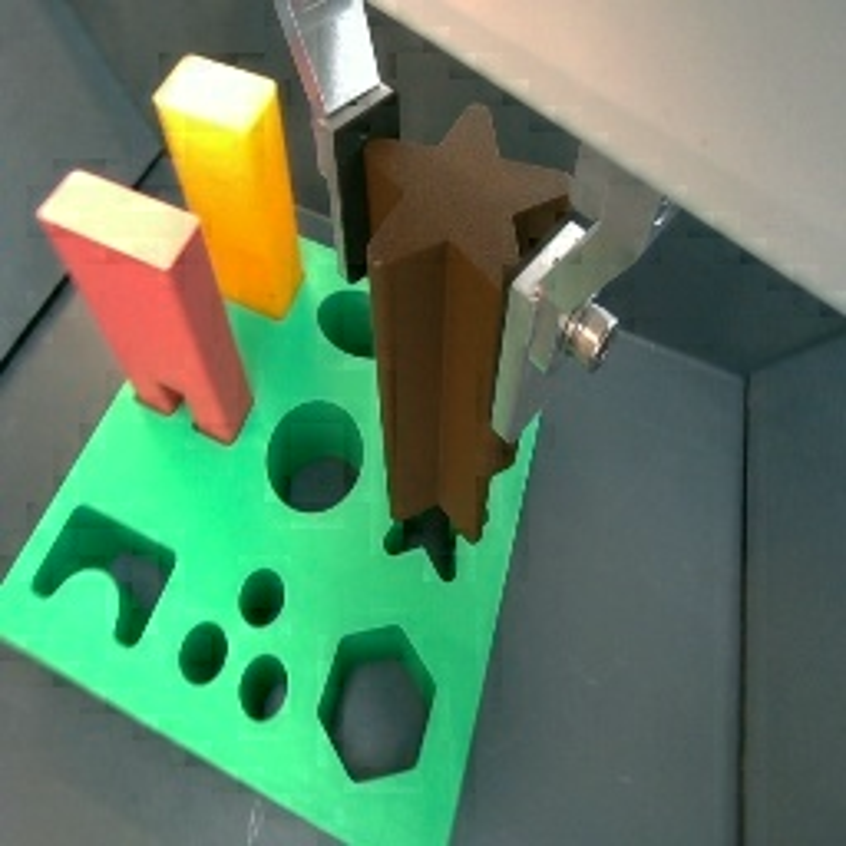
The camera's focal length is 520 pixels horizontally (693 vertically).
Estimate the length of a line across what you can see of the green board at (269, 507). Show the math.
Actual size ≈ 22.6 cm
Opposite edges: (110, 412), (490, 639)
Size in the image = √((490 - 110)² + (639 - 412)²) = 443 px
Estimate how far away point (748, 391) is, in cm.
36.7
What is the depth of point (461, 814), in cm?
26.0
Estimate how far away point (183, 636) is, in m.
0.241
